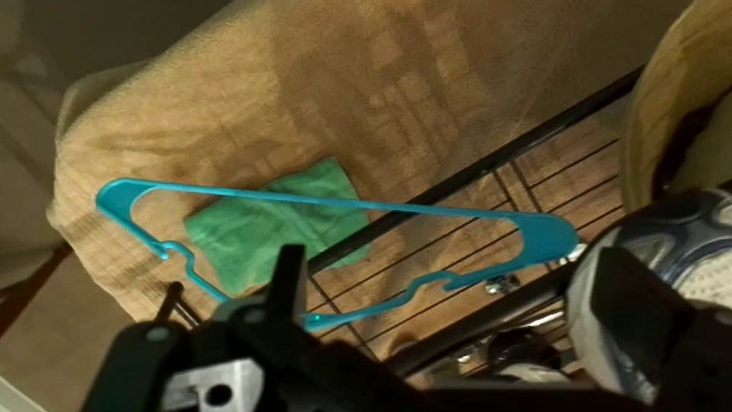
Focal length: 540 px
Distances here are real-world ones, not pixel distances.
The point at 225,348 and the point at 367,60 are forty-seven centimetres apart.
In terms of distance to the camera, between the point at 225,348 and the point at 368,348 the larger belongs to the point at 368,348.
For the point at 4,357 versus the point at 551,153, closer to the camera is the point at 551,153.
